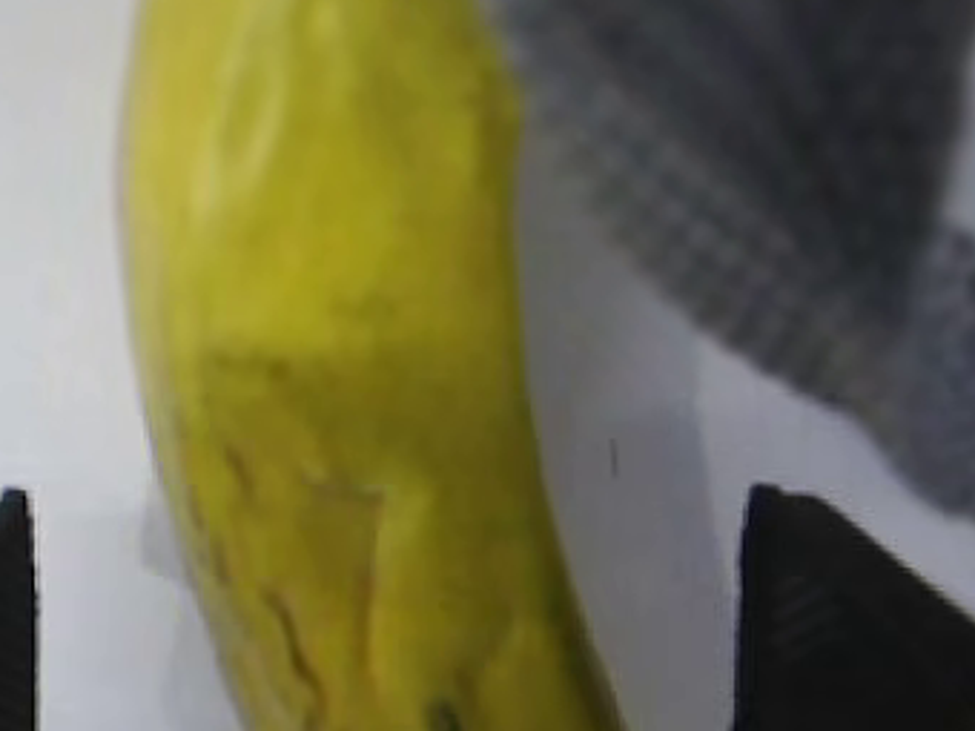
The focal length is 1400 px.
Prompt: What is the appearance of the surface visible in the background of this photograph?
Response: The surface is pale, whitish and mostly plain, with a few faint marks.

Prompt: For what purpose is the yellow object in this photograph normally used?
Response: Eating as food

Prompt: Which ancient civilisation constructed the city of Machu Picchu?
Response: Machu Picchu was constructed by the Inca civilisation in the fifteenth century.

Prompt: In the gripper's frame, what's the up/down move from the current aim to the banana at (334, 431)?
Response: 1.6 cm up.

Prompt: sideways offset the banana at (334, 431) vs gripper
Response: 0.4 cm to the left.

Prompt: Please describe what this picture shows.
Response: The picture shows a close view of a yellow banana with dark blemishes on a whitish surface, with a grey knitted-looking fabric at the upper right and dark gripper fingers at the lower edges.

